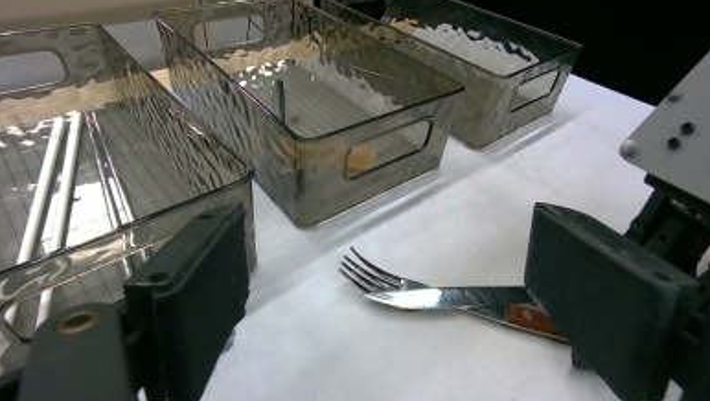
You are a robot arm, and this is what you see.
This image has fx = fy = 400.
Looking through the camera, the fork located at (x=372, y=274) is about 26.0 cm away.
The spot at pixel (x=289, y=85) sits 44.6 cm from the camera.
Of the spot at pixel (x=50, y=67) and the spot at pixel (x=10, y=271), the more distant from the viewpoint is the spot at pixel (x=50, y=67).
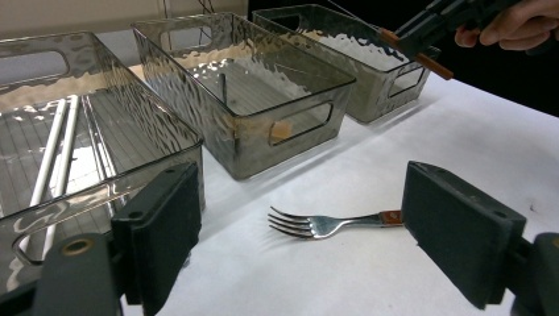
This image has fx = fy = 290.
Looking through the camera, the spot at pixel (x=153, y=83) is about 38.0 cm away.
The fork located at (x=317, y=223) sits 25.2 cm from the camera.
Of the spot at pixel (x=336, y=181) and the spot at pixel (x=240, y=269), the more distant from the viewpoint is the spot at pixel (x=336, y=181).
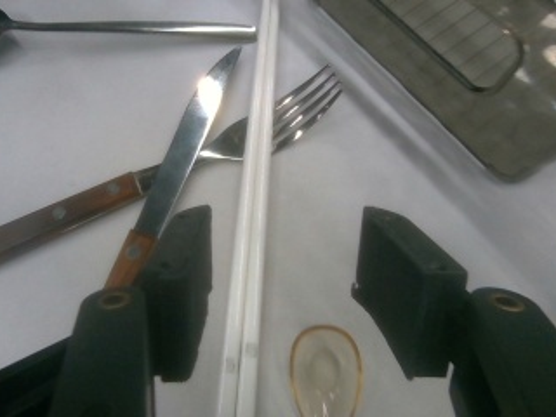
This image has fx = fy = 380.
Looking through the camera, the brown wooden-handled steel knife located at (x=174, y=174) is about 17.3 cm away.
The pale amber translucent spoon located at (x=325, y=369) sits 15.4 cm from the camera.
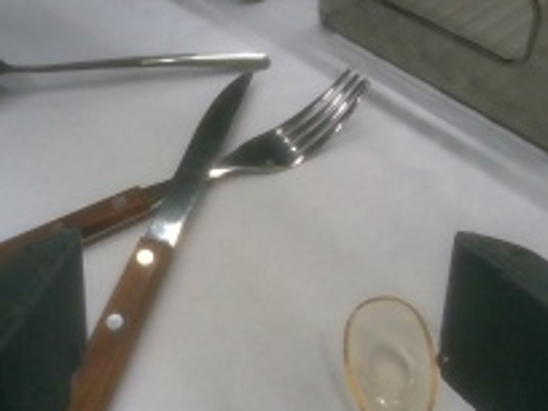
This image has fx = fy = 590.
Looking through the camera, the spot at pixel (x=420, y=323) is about 19.9 cm away.
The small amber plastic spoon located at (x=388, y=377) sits 18.8 cm from the camera.
